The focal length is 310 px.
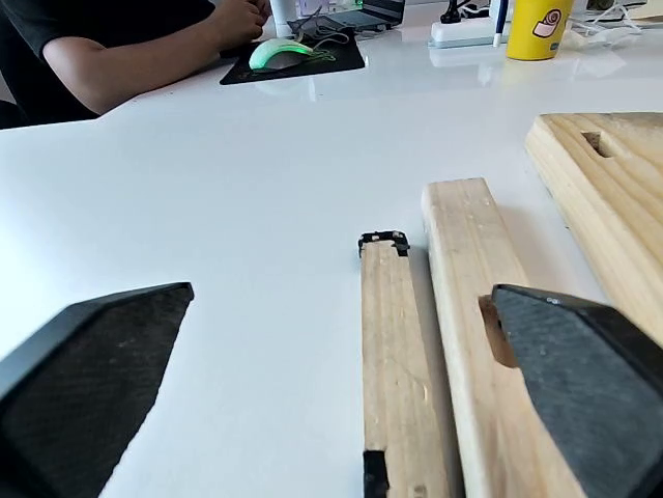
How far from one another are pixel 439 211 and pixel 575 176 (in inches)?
3.28

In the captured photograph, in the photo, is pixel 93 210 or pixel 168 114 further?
pixel 168 114

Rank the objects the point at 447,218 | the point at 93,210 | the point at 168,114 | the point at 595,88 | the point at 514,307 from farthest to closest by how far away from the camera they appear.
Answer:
the point at 168,114, the point at 595,88, the point at 93,210, the point at 447,218, the point at 514,307

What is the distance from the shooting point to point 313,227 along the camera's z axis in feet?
0.67

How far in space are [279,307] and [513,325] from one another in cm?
10.7

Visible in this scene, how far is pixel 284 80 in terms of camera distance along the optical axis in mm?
486

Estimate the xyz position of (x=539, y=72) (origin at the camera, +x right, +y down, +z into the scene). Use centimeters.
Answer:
(24.7, -24.4, 38.5)

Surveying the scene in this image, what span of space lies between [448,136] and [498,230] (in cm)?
16.5

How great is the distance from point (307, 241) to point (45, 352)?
14.8cm

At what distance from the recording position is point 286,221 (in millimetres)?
211

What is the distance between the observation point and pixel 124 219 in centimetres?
23.3

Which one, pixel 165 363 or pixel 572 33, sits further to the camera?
pixel 572 33

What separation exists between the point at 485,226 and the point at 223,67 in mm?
641

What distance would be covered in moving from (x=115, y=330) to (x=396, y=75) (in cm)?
48.9

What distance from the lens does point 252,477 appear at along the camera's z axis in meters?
0.10

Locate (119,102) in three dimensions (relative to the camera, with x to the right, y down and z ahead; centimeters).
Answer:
(-34.9, -27.1, 50.2)

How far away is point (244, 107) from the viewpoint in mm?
403

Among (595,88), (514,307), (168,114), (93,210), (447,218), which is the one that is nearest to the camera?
(514,307)

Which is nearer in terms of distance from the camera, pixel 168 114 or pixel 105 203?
pixel 105 203

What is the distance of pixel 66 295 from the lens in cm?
18.0

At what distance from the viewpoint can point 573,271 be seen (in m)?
0.15

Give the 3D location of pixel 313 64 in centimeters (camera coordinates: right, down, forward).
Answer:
(-4.1, -34.7, 52.8)

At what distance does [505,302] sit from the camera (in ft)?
0.26
